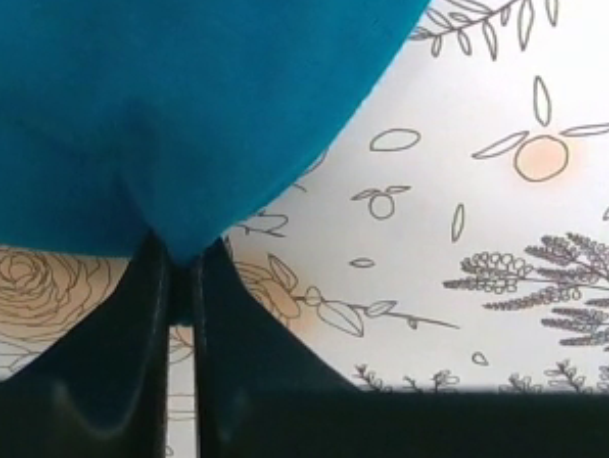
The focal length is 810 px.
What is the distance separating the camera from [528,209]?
0.151 meters

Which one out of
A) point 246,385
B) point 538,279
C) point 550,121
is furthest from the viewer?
point 538,279

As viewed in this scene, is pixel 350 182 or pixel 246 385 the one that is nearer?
pixel 246 385

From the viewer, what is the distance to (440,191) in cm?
14.7

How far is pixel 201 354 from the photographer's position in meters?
0.089

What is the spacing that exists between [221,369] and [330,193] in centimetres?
6.6

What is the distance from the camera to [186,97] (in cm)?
12.1

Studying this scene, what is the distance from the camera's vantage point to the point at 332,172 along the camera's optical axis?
0.143 metres

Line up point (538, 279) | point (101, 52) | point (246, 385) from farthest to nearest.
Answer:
point (538, 279) → point (101, 52) → point (246, 385)

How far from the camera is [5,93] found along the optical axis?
0.395ft

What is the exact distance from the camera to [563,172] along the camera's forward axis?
147 mm

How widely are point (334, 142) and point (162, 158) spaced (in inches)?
1.19

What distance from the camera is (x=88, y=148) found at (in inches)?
5.05

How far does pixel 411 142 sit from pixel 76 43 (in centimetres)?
5.9

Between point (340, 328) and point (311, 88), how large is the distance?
0.061 meters

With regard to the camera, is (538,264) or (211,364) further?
(538,264)

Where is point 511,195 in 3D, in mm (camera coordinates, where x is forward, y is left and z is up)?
(149, -36, 6)

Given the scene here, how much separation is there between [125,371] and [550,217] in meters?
0.095

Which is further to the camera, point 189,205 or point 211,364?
point 189,205

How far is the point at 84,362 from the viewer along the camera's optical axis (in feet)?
0.275

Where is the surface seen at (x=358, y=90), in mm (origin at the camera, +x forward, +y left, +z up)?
(126, -8, 21)

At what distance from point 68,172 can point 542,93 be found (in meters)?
0.080

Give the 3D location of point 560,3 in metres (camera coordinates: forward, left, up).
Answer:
(0.127, -0.039, 0.035)
